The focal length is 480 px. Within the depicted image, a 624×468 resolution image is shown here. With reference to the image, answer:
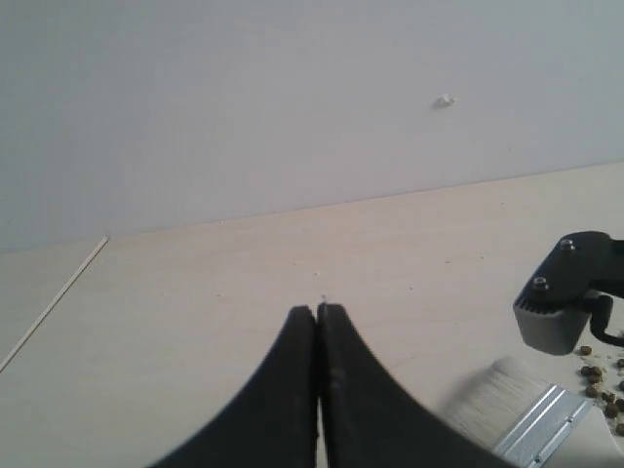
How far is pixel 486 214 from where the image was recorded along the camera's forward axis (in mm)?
599

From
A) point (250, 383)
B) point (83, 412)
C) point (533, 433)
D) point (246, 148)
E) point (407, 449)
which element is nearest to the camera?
point (407, 449)

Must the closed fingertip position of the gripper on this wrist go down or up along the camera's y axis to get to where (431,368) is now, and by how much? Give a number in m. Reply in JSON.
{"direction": "down", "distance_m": 0.093}

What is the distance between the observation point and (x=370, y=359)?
0.089m

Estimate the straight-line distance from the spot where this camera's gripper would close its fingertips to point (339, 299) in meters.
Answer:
0.376

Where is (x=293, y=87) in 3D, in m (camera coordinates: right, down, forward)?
(-0.021, -0.162, 0.621)

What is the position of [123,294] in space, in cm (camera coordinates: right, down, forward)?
(-22.3, 9.9, 57.5)

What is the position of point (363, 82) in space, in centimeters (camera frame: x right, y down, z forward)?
(6.8, -16.7, 61.7)

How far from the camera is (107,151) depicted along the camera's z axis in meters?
0.667

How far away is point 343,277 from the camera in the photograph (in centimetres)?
52.8

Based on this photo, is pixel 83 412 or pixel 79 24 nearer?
pixel 83 412

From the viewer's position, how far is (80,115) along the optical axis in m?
0.641

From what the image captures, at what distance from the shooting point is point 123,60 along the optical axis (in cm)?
60.4

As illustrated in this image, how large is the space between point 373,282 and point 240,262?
0.588 feet

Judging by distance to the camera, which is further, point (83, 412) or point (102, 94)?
point (102, 94)

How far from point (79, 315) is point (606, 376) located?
0.518 metres

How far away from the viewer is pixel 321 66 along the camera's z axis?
1.990 ft

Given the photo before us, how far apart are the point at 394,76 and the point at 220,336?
0.381 meters

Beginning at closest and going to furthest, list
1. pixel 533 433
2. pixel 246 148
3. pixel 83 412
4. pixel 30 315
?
pixel 533 433
pixel 83 412
pixel 30 315
pixel 246 148

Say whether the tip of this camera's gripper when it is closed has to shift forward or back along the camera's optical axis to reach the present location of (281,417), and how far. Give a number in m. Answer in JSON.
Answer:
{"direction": "back", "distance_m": 0.049}

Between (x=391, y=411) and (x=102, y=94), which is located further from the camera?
(x=102, y=94)

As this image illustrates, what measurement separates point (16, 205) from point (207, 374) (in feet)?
1.545

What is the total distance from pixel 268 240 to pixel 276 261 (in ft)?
0.200

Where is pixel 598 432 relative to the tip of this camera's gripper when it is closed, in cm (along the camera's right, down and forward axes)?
(18.4, 11.0, 19.2)

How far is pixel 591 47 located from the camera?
23.46 inches

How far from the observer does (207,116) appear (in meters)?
0.641

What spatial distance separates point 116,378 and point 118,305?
13.1 centimetres
